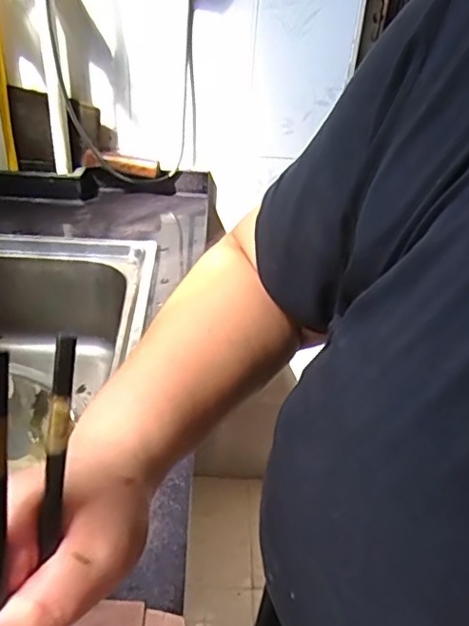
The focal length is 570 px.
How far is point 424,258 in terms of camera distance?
21.6 centimetres

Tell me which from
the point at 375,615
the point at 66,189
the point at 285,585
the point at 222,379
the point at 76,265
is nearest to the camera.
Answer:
the point at 375,615

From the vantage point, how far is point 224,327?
0.331 m

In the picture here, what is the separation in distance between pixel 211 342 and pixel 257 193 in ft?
2.359

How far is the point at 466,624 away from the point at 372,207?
159mm

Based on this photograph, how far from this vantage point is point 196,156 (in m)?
1.009

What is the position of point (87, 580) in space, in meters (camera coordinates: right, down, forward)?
(-0.051, 0.093, 0.197)

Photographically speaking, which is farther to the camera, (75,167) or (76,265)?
(75,167)

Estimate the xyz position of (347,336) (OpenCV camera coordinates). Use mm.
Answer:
(47, 10, 240)

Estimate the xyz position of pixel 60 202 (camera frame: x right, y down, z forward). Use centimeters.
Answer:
(-29.6, -18.9, 97.1)

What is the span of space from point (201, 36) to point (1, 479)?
867mm

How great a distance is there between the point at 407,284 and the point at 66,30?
82.2cm

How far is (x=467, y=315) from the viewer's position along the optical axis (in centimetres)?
19.3

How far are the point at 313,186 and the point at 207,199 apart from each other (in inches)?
28.85

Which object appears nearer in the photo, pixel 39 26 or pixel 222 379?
pixel 222 379

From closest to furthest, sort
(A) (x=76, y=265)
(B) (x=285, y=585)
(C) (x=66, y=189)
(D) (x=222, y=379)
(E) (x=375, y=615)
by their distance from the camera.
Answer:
1. (E) (x=375, y=615)
2. (B) (x=285, y=585)
3. (D) (x=222, y=379)
4. (A) (x=76, y=265)
5. (C) (x=66, y=189)

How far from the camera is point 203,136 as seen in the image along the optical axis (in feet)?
3.270

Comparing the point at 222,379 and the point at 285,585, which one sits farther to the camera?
the point at 222,379

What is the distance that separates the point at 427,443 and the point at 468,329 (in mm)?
40

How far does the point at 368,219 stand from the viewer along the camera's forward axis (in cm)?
25.1

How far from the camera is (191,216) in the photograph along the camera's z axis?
1010 mm

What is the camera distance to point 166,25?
0.897m

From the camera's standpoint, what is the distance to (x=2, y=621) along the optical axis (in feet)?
0.593
